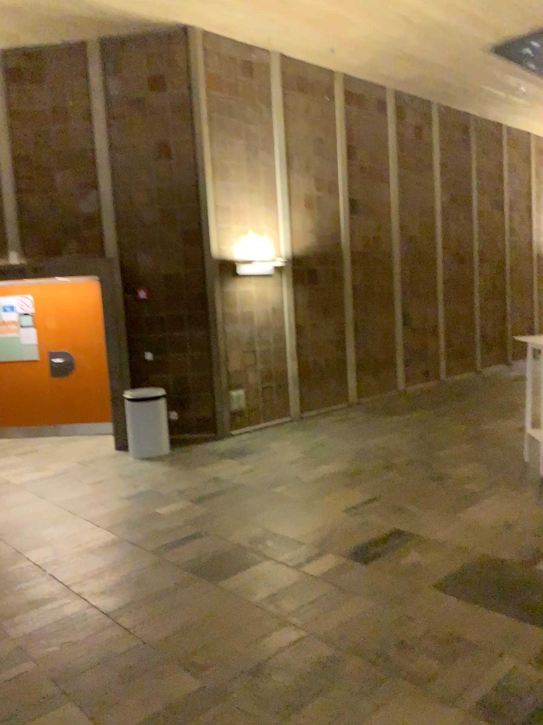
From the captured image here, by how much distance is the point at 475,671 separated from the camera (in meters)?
2.56

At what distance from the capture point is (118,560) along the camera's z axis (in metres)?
3.85

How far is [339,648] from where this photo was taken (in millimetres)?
2777

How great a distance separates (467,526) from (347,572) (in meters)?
1.02

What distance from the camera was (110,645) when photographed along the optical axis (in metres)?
2.93

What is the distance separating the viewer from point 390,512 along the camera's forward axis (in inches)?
174

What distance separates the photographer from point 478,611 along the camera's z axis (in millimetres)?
3016

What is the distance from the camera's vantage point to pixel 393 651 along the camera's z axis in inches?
108

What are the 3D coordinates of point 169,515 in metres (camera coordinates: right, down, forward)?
(-0.77, 1.22, 4.57)

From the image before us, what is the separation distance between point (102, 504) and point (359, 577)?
2.34 metres

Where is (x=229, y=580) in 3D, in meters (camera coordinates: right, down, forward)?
(-0.24, 1.32, 3.51)

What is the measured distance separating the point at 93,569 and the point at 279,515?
1401mm

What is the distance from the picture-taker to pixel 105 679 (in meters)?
2.68

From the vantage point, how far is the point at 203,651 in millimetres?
2838

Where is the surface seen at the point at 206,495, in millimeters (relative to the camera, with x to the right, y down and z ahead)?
(-530, 1170, 4988)
